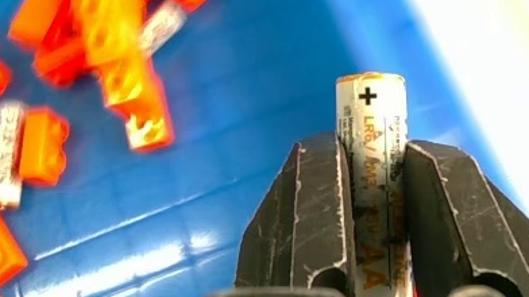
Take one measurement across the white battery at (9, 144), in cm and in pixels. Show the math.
Actual size ~ 4.7 cm
Opposite edges: (0, 206), (16, 101)
Size in pixels = sqrt((16 - 0)**2 + (206 - 101)**2) = 106 px
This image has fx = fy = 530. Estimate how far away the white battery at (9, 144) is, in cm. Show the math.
Distance from the camera = focal length * actual size / size in pixels = 530 * 4.7 / 106 = 23.5 cm
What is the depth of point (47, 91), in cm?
24.2
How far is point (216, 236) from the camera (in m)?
0.214
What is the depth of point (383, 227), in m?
0.099
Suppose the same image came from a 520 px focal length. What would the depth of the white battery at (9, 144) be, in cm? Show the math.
Distance from the camera = focal length * actual size / size in pixels = 520 * 4.7 / 106 = 23.1 cm
